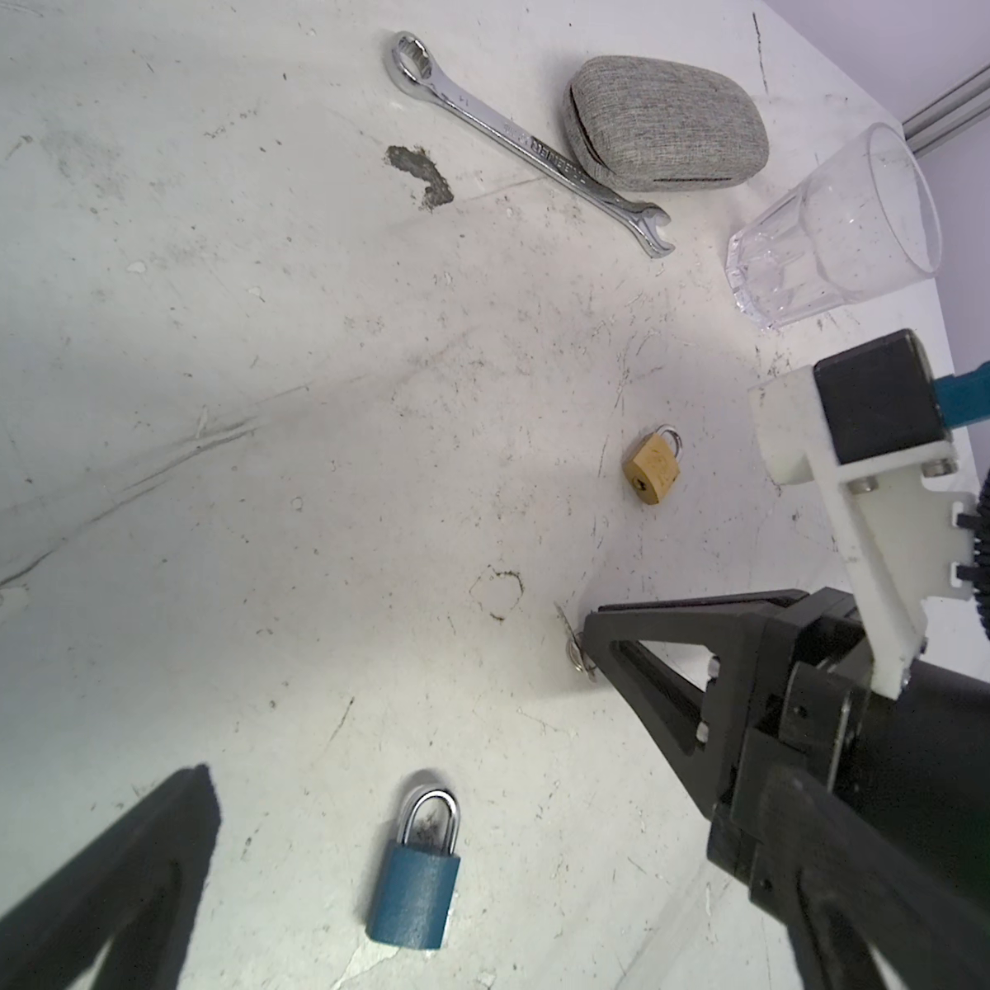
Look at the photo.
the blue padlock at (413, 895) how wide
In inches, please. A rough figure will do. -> 1 inch
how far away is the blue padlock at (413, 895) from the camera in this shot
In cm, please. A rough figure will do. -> 17 centimetres
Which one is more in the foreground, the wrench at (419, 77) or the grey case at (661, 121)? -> the wrench
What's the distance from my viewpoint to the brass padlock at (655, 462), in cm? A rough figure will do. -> 27 centimetres
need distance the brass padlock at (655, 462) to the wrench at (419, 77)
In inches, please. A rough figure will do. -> 8 inches
